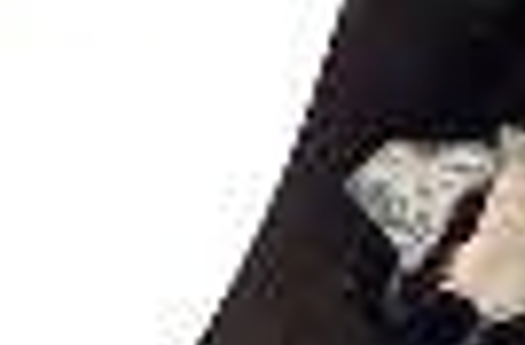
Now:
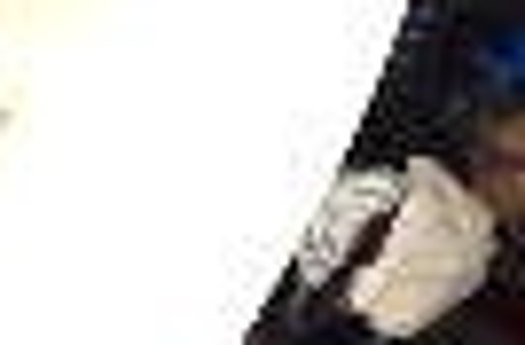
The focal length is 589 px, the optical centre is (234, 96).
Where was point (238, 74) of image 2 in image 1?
out of view
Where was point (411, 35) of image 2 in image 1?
[493, 2]
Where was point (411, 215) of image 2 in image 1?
[506, 188]
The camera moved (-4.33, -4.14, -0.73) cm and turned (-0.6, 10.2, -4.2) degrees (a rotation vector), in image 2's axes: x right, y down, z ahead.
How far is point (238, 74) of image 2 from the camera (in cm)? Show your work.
Same point in image 1: out of view, so can't triangulate
Depth ≈ 16.5 cm
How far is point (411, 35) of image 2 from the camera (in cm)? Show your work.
Same point in image 1: (493, 2)
Lens distortion: too large to triangulate
Depth ≈ 120.6 cm
